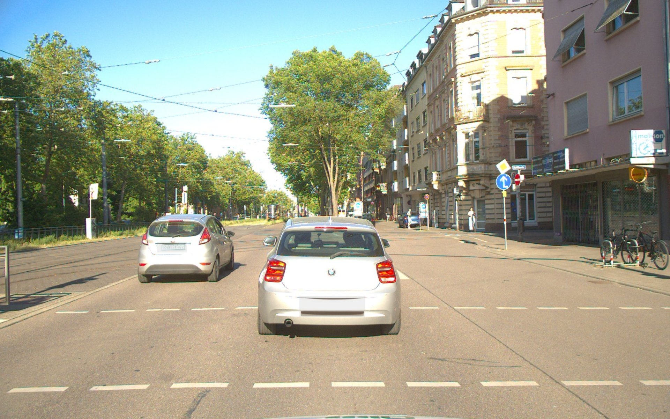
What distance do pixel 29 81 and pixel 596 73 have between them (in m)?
42.7

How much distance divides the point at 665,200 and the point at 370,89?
41.6m

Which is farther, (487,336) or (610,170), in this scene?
(610,170)

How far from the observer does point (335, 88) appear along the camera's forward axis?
2083 inches

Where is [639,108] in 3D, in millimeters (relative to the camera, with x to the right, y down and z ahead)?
(10673, -3310, 20091)

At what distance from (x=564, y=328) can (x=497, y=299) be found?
2434 millimetres

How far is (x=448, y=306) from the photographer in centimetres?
910

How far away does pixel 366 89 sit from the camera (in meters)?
60.2

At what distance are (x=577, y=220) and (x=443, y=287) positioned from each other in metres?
16.0

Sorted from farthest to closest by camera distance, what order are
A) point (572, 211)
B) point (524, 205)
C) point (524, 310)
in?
1. point (524, 205)
2. point (572, 211)
3. point (524, 310)

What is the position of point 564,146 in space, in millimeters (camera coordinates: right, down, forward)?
(10258, -2593, 25845)

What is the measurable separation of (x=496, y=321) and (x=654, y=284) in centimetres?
573

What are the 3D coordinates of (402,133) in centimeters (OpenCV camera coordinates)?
(769, -858, 7014)

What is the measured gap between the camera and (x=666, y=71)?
18.1 metres

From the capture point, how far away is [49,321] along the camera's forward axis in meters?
8.13

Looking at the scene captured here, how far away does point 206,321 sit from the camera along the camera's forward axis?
25.5 feet

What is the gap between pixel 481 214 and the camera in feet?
140

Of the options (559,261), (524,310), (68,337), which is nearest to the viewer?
(68,337)

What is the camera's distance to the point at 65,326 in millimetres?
7725

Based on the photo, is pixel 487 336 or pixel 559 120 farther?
pixel 559 120

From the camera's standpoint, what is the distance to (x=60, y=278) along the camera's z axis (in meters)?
13.2

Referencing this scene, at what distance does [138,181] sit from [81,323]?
2940 inches

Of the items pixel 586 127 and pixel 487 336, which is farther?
pixel 586 127
